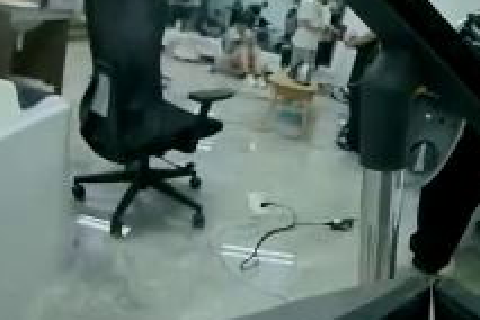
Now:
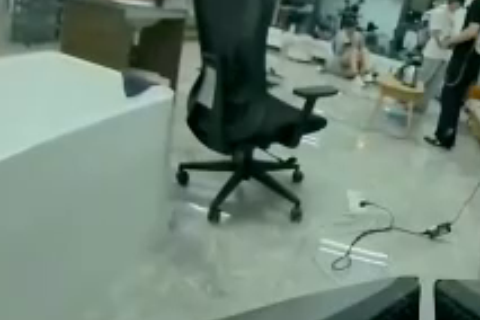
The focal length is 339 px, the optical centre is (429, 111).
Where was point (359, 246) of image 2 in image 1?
[264, 247]
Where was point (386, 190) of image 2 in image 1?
[286, 189]
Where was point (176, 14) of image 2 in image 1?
[61, 15]
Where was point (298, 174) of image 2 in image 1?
[196, 180]
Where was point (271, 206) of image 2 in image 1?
[172, 214]
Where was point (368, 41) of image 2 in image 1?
[260, 38]
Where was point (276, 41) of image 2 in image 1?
[164, 41]
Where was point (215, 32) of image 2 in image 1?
[108, 38]
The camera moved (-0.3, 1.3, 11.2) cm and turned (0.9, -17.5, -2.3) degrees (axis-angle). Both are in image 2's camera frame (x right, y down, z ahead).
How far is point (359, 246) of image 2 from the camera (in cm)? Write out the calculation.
In image 1: (264, 247)
Lens distortion: too large to triangulate
Depth: about 144.5 cm
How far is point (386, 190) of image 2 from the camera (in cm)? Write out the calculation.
In image 1: (286, 189)
Lens distortion: too large to triangulate
Depth: about 203.4 cm
